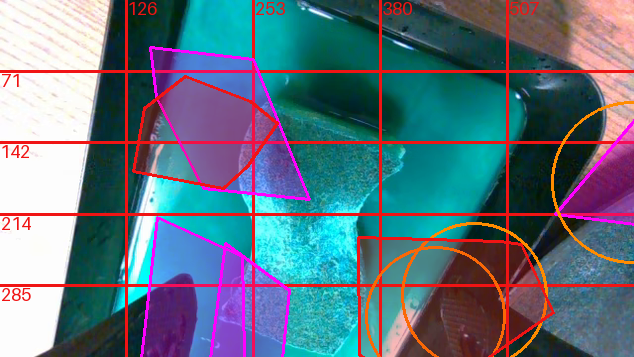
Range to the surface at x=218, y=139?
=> The surface at x=218, y=139 sits 16.8cm from the camera.
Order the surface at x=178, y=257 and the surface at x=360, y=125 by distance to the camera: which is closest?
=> The surface at x=178, y=257 and the surface at x=360, y=125 differ in depth, and the closer of them is the surface at x=360, y=125.
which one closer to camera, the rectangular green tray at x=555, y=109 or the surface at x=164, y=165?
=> The rectangular green tray at x=555, y=109 and the surface at x=164, y=165 differ in depth, and the closer of them is the rectangular green tray at x=555, y=109.
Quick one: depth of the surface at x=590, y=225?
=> Along the camera's viewing axis, the surface at x=590, y=225 is 15.3cm out.
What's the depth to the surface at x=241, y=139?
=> The camera sees the surface at x=241, y=139 at a depth of 16.7cm.
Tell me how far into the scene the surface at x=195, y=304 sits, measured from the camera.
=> The photo places the surface at x=195, y=304 at a depth of 9.5cm.
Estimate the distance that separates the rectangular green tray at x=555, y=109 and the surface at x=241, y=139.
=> The segment joining the rectangular green tray at x=555, y=109 and the surface at x=241, y=139 has a length of 14.6cm.
